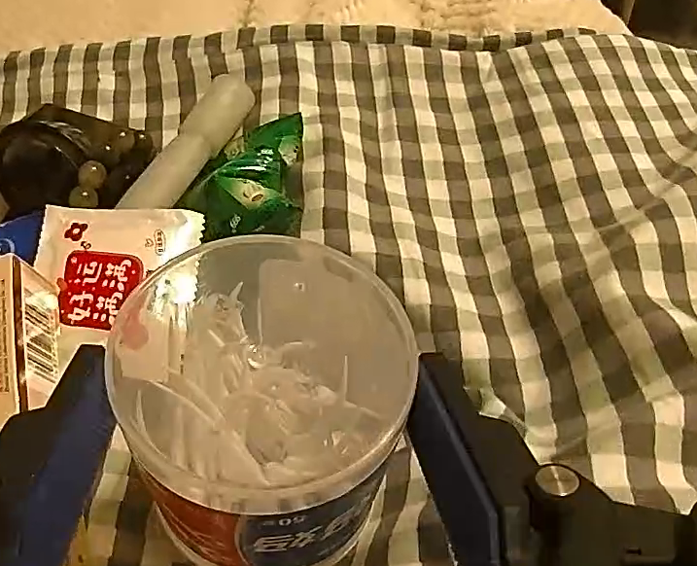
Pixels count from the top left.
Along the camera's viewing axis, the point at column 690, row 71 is 262 millimeters out.
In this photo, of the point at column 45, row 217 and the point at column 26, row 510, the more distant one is the point at column 45, row 217.
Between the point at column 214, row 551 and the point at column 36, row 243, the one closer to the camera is the point at column 214, row 551.
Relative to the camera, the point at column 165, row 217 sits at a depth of 203 millimeters.
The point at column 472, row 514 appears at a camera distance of 82 millimeters.
